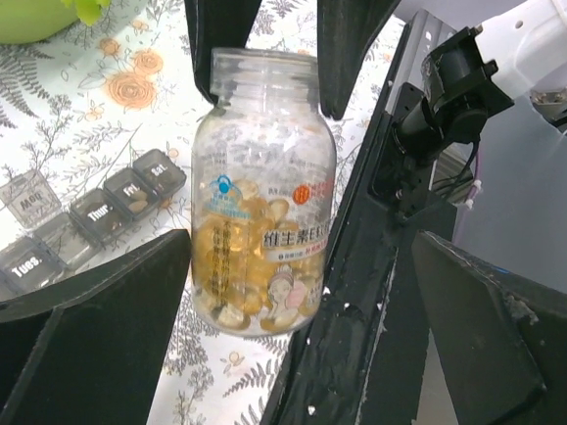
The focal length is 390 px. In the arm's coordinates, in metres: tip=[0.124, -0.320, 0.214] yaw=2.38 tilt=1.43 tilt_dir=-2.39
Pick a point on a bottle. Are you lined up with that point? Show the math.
Bottle: at (264, 156)
Where the gripper would land if it went straight down: (302, 239)
Error right in the image ≈ -0.027 m
Error up in the image ≈ 0.006 m
Image right, in the arm's axes = (cos(yaw), sin(yaw)) = (cos(2.38), sin(2.38)) = (-0.724, 0.690)
Image up, in the arm's axes = (-sin(yaw), cos(yaw)) = (-0.690, -0.724)
Move = error right × image right + error up × image up = -0.027 × (-0.724, 0.690) + 0.006 × (-0.690, -0.724) = (0.015, -0.023) m
New position = tip + move = (0.124, -0.320) + (0.015, -0.023) = (0.139, -0.343) m
Length of the move = √(0.015² + (-0.023)²) = 0.027 m
Lined up (within 0.02 m)? 0.027 ≥ 0.02, so no
